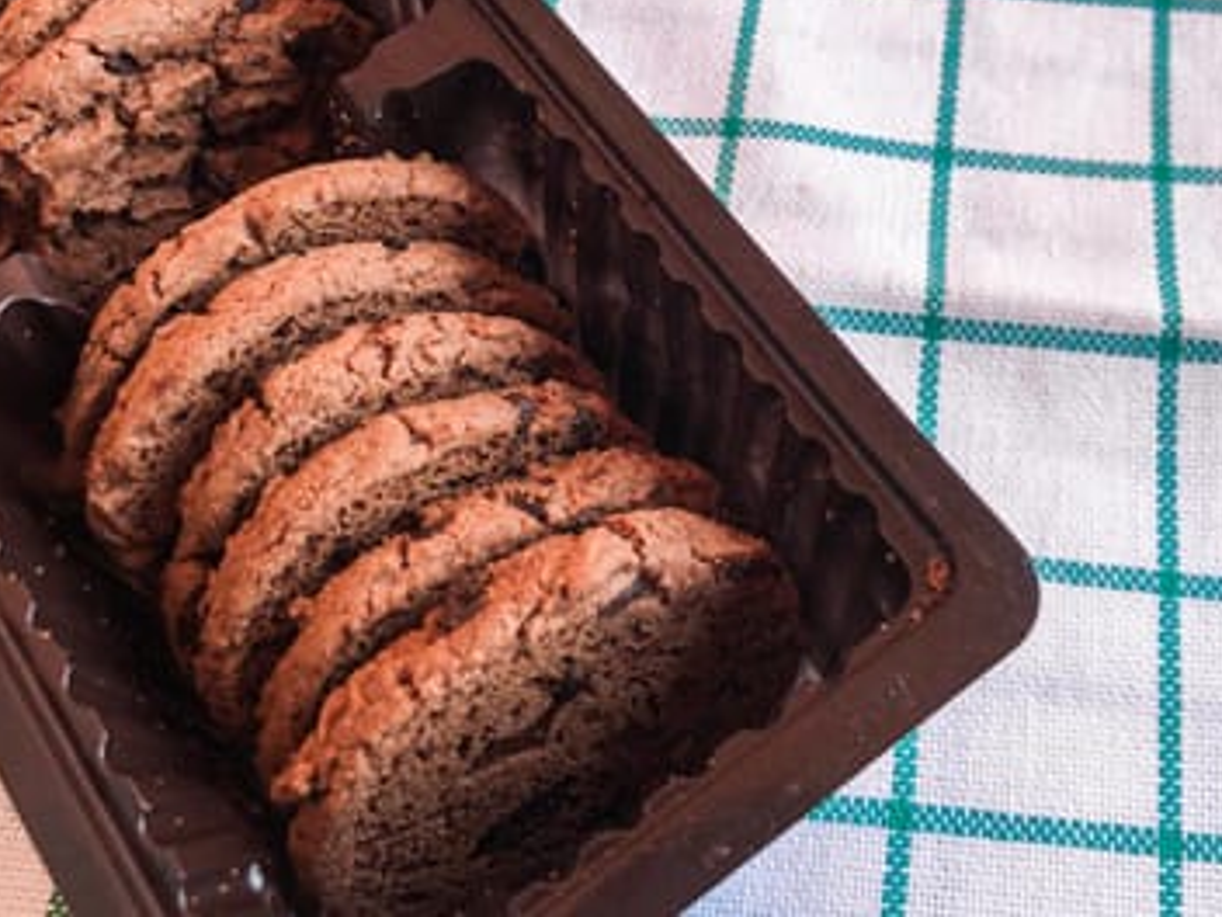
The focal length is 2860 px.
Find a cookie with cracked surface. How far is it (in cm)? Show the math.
Pixel: (251, 352)
Opposite edges: (88, 477), (459, 248)
Apparent size = √((459 - 88)² + (477 - 248)²) = 436 px
Actual size ≈ 5.2 cm
Depth = focal length · actual size / apparent size = 2860 · 5.2 / 436 = 34.1 cm
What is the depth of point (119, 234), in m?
0.371
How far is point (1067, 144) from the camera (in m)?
0.440
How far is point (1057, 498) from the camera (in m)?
0.402
